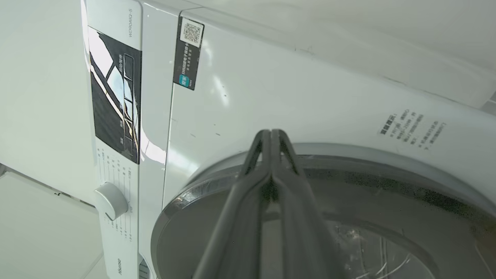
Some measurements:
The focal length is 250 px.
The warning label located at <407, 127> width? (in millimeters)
around 29 mm
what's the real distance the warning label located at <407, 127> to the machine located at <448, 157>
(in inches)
around 1.9 in
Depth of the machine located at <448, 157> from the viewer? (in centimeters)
around 22.7 cm
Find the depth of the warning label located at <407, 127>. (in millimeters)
around 223 mm
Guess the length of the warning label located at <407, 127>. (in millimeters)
around 47 mm
